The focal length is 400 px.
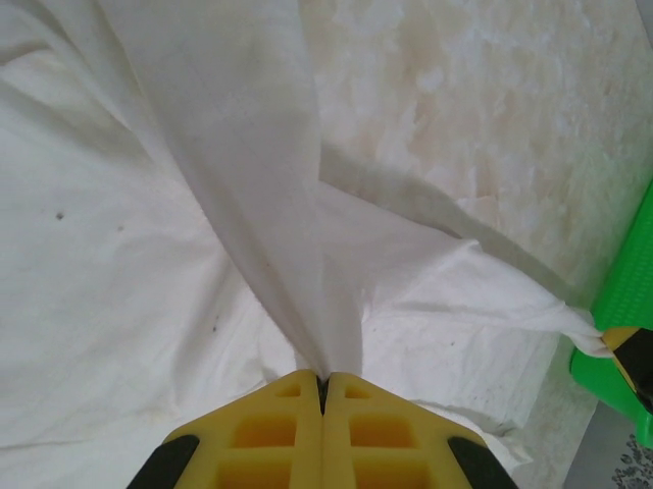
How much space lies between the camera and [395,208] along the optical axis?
0.272 m

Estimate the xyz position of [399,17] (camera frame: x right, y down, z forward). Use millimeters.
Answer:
(48, -138, 238)

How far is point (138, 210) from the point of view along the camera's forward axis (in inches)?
7.09

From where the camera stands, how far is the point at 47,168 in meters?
0.159

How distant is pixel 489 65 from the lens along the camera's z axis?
11.55 inches

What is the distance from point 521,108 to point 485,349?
0.720 feet

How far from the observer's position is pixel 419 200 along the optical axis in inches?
11.20

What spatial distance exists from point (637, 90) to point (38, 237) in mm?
571

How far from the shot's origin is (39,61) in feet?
0.491

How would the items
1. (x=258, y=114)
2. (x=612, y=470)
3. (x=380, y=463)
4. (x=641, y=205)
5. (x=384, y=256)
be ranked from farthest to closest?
(x=612, y=470), (x=641, y=205), (x=384, y=256), (x=258, y=114), (x=380, y=463)

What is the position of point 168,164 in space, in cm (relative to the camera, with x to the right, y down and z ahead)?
(-6.8, -3.7, 17.9)

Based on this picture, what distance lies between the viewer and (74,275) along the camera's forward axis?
0.173 meters

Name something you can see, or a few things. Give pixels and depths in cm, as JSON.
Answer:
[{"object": "t-shirt", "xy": [123, 296], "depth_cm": 18.5}]

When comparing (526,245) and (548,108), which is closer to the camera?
(548,108)

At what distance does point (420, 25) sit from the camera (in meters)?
0.249

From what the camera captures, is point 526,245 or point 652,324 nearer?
point 526,245

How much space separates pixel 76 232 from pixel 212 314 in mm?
76

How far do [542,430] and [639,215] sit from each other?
0.309m
